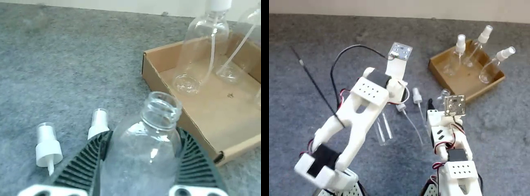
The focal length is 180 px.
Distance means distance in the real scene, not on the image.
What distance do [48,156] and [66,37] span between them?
231mm

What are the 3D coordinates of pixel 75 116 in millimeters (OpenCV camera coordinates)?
(-70, 22, 217)

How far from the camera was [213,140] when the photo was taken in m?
0.200

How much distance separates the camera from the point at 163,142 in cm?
9.8

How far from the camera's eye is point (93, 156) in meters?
0.092

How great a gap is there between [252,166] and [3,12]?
508 millimetres

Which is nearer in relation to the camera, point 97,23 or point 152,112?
point 152,112

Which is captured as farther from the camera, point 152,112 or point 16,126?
point 16,126

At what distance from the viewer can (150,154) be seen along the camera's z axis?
96 mm

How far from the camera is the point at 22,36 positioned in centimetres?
32.6

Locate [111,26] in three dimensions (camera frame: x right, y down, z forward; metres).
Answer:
(-0.045, -0.136, 0.351)

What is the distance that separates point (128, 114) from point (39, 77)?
14.1cm

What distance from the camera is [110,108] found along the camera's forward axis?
227mm

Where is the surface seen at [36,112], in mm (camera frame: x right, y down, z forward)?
(-119, 17, 221)

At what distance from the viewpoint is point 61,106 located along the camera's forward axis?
22.7 cm

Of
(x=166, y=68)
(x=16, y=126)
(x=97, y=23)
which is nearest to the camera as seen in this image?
(x=16, y=126)

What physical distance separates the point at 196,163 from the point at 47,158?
0.136 meters

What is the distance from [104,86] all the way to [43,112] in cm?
8.0

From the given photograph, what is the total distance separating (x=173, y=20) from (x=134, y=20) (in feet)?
0.254

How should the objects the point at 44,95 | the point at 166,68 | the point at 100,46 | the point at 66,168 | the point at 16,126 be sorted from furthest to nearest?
the point at 100,46, the point at 166,68, the point at 44,95, the point at 16,126, the point at 66,168

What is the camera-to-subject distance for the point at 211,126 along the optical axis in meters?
0.212

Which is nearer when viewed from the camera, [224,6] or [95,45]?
[224,6]

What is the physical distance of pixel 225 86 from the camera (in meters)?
0.254
